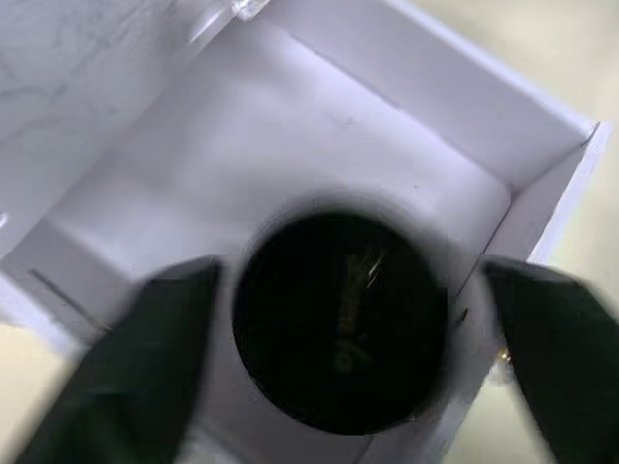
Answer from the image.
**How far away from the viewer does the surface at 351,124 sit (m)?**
0.163

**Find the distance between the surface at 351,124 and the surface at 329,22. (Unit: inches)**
1.5

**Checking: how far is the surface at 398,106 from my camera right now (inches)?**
6.5

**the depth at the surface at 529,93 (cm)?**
12.6

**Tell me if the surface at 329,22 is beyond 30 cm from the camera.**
No.

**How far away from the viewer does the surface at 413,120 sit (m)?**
0.166

